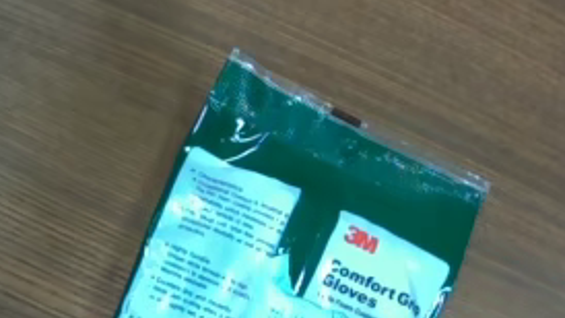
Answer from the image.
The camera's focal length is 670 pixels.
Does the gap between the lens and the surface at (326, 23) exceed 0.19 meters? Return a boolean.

True

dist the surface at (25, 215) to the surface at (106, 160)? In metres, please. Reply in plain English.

About 0.042 meters apart.

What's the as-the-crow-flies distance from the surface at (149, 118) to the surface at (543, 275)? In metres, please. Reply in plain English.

It's about 0.208 meters.

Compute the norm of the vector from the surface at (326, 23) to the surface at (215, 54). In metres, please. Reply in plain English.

0.059 meters or so.

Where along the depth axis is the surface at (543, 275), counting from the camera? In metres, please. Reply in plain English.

0.344 meters.

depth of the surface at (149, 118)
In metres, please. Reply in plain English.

Around 0.300 meters.

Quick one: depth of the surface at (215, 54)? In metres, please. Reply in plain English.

The depth is 0.316 meters.

